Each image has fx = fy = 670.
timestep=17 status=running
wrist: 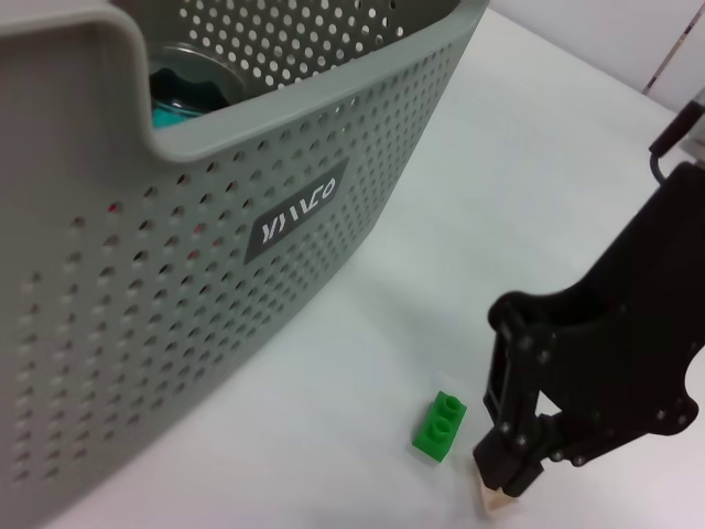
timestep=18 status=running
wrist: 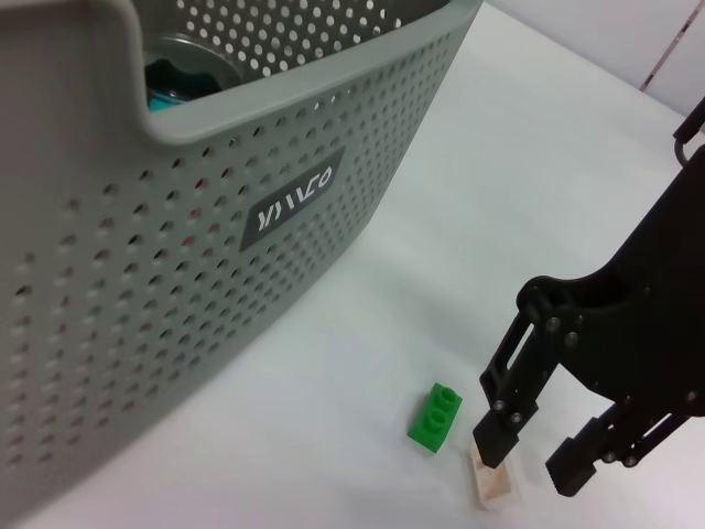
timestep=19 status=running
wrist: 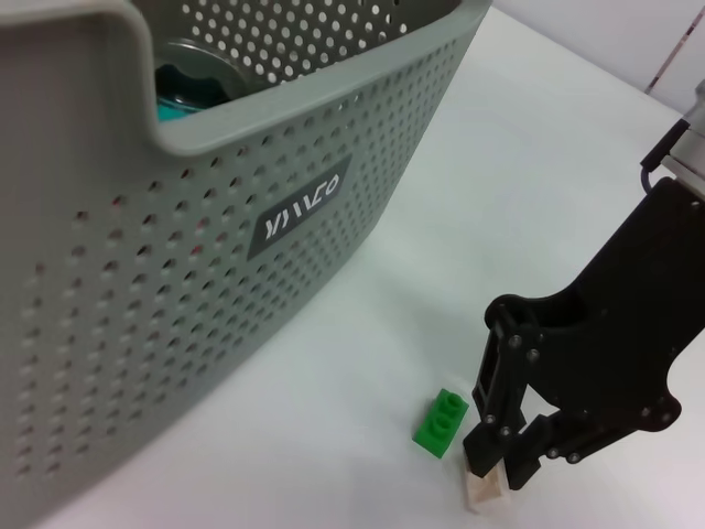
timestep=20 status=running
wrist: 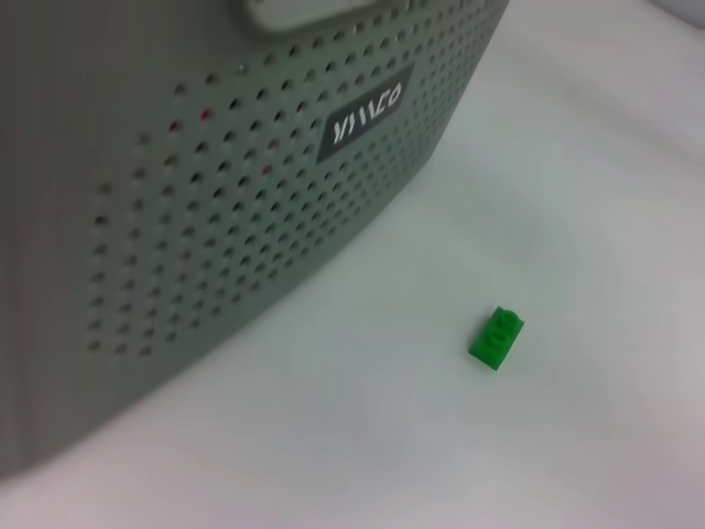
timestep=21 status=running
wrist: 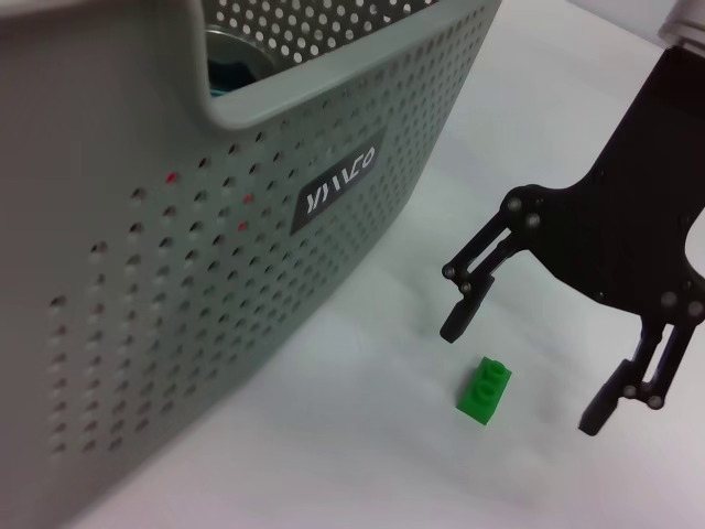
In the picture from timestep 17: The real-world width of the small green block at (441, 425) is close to 1.6 centimeters.
